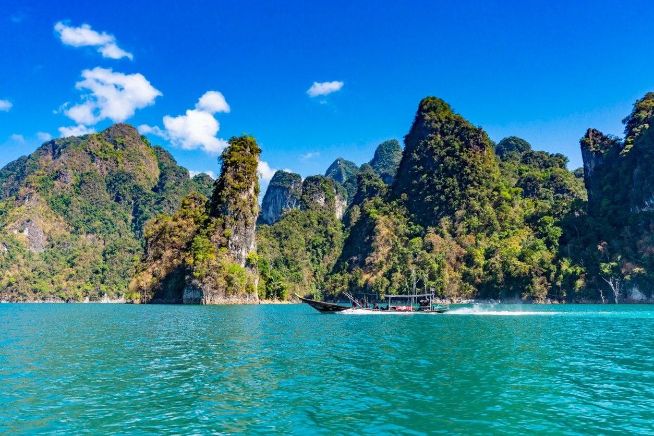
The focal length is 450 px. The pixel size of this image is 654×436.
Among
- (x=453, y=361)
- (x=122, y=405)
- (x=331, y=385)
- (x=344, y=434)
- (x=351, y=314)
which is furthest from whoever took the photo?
(x=351, y=314)

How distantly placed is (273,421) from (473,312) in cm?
5102

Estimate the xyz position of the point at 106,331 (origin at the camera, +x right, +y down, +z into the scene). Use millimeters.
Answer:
(-16088, 8282, 33156)

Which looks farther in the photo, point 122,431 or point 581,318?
point 581,318

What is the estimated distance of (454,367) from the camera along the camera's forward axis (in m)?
18.4

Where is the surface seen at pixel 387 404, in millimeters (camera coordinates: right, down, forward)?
(1745, 5353, 13039)

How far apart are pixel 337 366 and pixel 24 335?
24.1 meters

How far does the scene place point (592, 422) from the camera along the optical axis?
11461 mm

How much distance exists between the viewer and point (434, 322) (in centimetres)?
4184

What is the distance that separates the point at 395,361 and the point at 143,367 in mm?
10641

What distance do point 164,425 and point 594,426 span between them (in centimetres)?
1060

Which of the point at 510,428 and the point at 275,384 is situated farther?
the point at 275,384

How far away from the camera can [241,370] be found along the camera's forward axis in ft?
59.4

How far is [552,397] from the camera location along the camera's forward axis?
45.5ft

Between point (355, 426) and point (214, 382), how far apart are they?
666 centimetres

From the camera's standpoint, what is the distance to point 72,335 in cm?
3072

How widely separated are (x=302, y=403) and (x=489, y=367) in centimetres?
912

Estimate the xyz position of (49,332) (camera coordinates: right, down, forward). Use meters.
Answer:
(-19.97, 8.25, 32.72)

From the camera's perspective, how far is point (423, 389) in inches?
579

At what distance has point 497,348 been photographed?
77.9ft

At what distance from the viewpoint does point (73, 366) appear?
18.5 metres

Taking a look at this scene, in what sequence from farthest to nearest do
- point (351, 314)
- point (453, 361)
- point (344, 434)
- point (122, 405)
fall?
1. point (351, 314)
2. point (453, 361)
3. point (122, 405)
4. point (344, 434)
